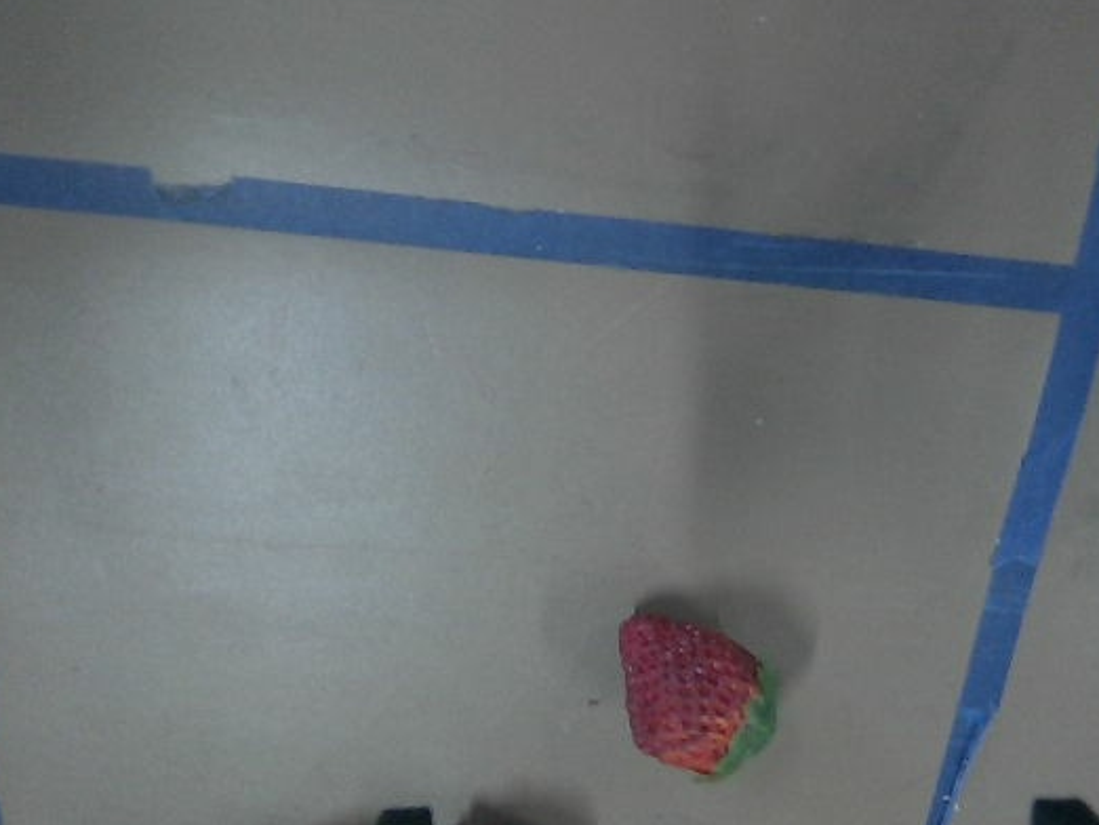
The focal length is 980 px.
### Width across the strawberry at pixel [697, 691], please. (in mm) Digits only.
33

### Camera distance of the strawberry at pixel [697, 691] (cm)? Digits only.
20.5

